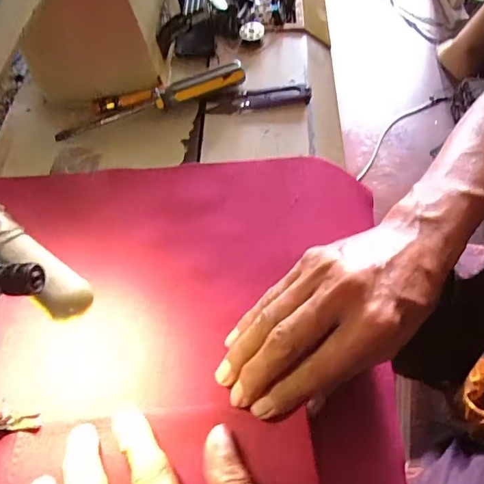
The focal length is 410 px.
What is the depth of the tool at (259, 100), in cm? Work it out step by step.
Edge pixels: (205, 106), (311, 93)
True size across the view ≈ 9.7 cm
Size in the image = √((311 − 205)² + (106 − 93)²) = 107 px
Distance = focal length × true size ÷ size in the image = 410 × 9.7 ÷ 107 = 37.2 cm
